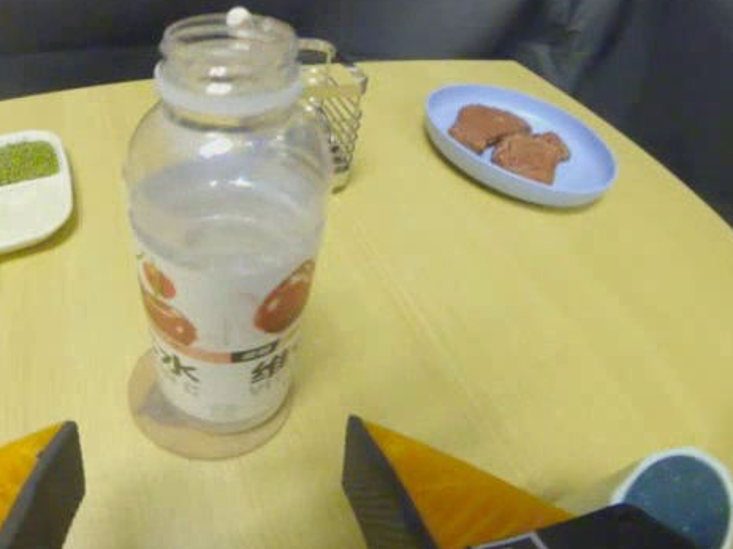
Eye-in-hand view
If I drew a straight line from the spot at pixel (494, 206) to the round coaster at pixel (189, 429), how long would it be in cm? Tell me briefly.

30.8 centimeters or so.

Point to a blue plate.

(520, 144)

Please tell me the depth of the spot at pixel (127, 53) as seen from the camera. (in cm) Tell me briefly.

The camera is 55.2 centimeters from the spot at pixel (127, 53).

